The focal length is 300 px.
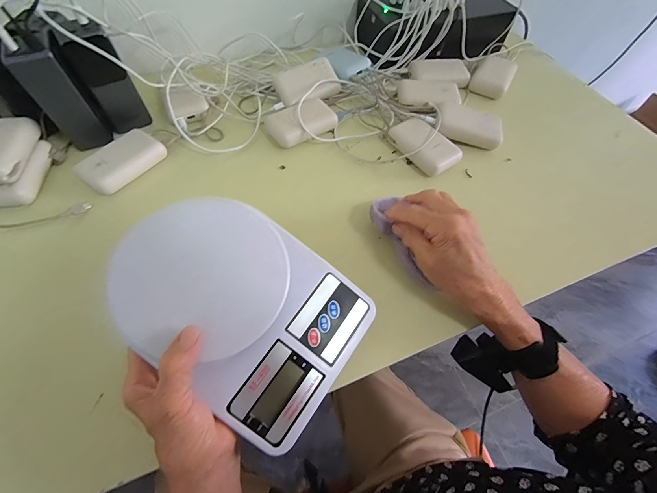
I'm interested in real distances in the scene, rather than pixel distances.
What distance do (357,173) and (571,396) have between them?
35.6 centimetres

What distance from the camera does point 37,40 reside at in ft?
1.127

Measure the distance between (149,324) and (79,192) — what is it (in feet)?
0.922

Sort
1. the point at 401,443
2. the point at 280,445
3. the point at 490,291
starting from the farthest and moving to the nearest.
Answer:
the point at 401,443 > the point at 490,291 > the point at 280,445

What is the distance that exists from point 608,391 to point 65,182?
26.70 inches

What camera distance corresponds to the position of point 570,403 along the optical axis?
0.964 ft

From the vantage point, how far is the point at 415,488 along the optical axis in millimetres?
365

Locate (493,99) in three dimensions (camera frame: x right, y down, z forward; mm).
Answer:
(297, -265, 538)

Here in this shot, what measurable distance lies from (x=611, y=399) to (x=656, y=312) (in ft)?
4.266

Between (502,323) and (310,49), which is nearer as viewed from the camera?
(502,323)

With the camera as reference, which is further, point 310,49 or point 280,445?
point 310,49

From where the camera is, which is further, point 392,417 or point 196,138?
point 392,417

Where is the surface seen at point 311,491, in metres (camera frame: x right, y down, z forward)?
(-0.027, 0.405, 0.494)

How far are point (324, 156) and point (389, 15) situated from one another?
0.313 meters

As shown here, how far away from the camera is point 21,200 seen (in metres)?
0.374

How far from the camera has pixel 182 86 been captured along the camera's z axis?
1.489 feet

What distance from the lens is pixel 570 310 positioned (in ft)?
3.705

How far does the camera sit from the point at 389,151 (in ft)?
1.513

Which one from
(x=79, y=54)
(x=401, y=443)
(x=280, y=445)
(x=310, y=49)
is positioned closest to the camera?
(x=280, y=445)

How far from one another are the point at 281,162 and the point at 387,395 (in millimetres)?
450

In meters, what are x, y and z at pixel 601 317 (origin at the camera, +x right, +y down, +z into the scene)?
(1.027, 0.265, 1.124)

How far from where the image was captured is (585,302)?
115.0 centimetres

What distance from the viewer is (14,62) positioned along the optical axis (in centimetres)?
33.2
